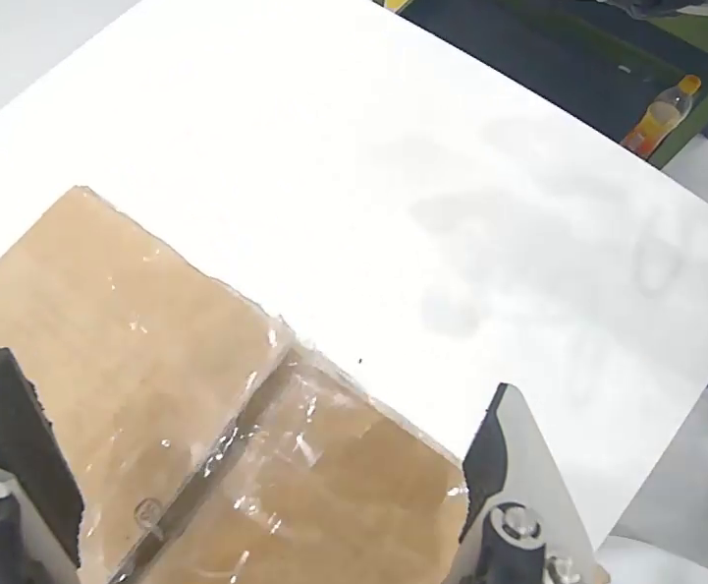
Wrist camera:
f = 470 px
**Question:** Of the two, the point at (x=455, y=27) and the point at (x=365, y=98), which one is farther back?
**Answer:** Probably the point at (x=455, y=27).

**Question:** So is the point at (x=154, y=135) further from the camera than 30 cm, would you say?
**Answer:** Yes.

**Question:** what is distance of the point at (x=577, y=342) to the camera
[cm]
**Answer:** About 36.9 cm from the camera.

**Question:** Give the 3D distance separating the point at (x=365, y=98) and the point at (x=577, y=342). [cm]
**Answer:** Roughly 27.0 cm in a straight line.

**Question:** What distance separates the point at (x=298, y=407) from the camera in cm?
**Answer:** It's about 15.4 cm away.

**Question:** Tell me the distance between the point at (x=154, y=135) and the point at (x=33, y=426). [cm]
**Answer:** 37.2 cm

